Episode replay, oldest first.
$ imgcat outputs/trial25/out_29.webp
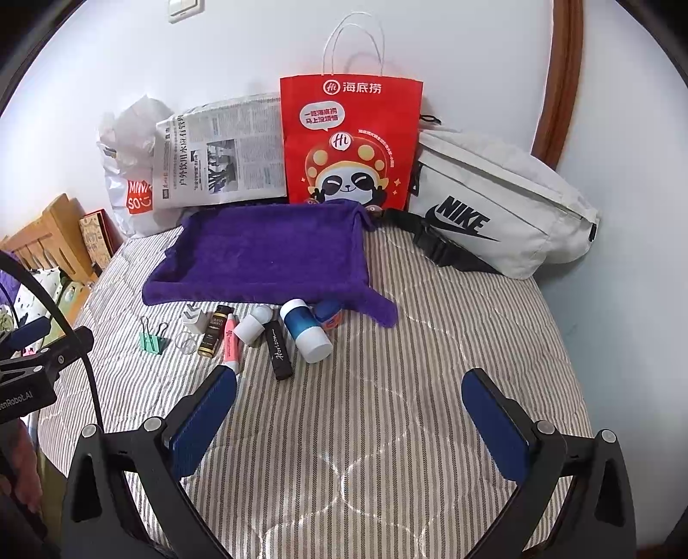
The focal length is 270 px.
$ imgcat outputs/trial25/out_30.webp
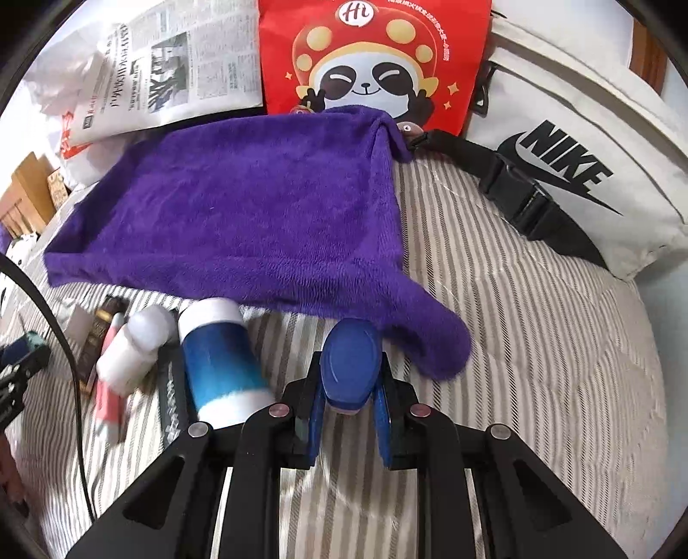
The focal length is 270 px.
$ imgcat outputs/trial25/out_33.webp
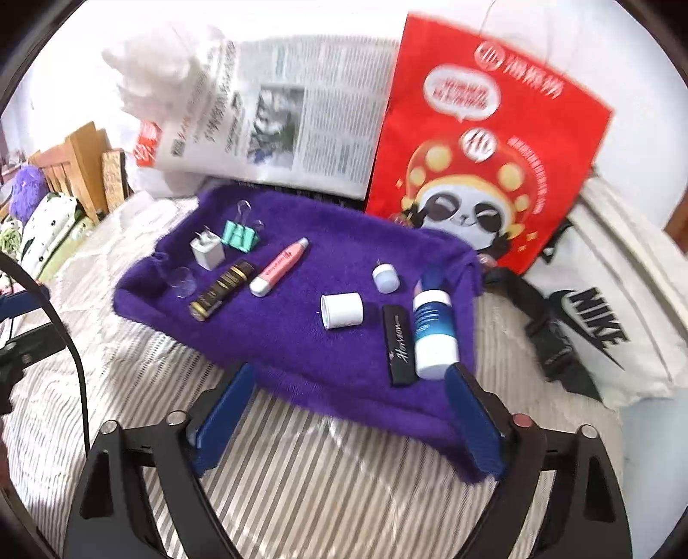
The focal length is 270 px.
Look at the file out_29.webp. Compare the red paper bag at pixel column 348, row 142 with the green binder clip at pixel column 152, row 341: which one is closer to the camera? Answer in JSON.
{"answer": "green binder clip"}
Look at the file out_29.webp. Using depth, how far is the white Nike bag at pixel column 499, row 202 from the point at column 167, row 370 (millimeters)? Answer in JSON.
{"answer_mm": 534}
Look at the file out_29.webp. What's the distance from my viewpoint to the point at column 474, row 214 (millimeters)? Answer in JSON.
{"answer_mm": 382}
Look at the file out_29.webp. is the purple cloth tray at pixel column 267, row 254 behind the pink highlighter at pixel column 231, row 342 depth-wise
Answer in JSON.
{"answer": true}
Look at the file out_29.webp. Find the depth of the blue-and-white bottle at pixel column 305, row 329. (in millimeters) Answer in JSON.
{"answer_mm": 292}
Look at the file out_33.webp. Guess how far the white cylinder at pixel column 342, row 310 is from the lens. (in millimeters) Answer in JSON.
{"answer_mm": 222}
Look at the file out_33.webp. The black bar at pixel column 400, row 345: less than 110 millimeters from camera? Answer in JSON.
{"answer": false}
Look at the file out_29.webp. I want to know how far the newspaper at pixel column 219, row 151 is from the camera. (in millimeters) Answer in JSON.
{"answer_mm": 401}
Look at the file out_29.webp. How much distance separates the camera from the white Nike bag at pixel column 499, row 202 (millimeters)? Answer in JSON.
{"answer_mm": 344}
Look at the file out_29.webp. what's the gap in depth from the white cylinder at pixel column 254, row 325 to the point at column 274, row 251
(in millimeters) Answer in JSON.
{"answer_mm": 123}
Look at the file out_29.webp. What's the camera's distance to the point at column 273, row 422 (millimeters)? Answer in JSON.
{"answer_mm": 250}
